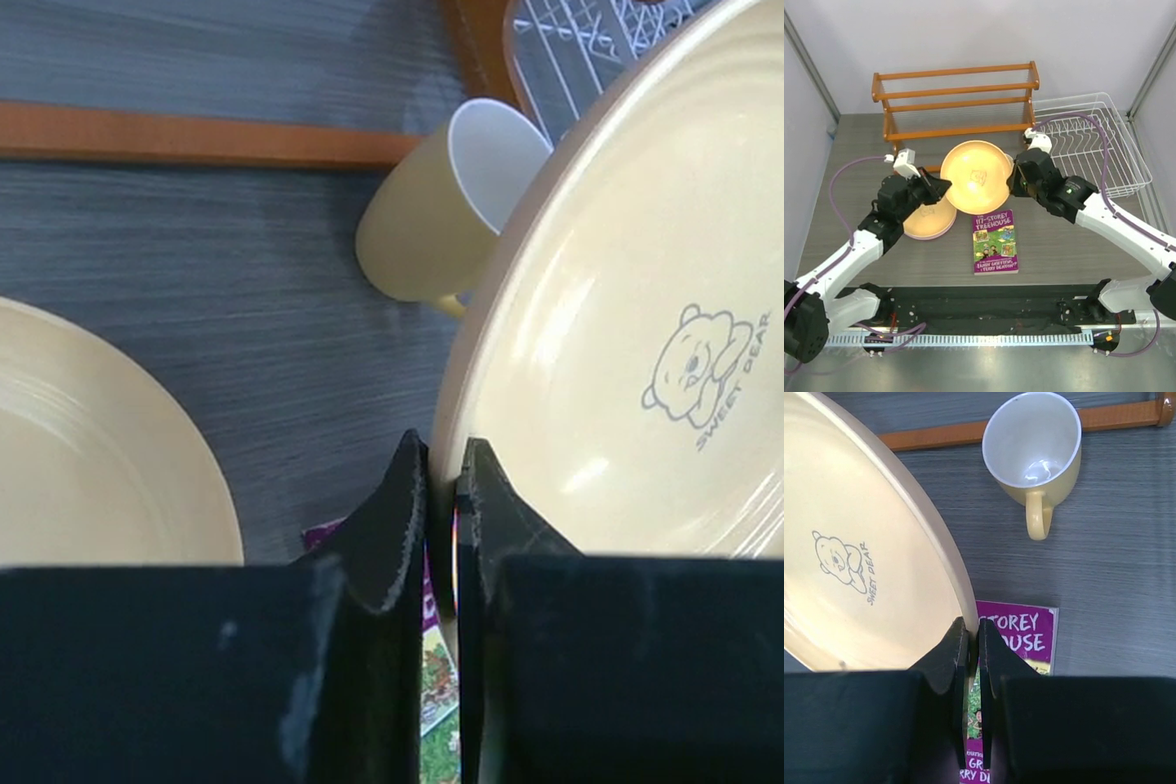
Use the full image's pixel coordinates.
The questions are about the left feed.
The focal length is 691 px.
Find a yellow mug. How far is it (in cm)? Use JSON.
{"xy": [427, 214], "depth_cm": 32.5}
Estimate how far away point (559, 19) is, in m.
0.597
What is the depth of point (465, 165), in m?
0.358
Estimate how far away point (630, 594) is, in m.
0.033
